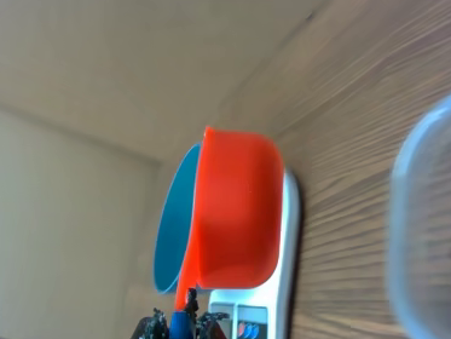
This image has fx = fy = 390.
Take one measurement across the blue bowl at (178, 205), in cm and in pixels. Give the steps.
Actual size ≈ 16.2 cm
Edge pixels: (163, 291), (186, 153)
Size in the image = √((186 − 163)² + (291 − 153)²) = 140 px
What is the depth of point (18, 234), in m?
1.055
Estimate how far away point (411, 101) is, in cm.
29.6
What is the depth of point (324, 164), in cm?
38.1
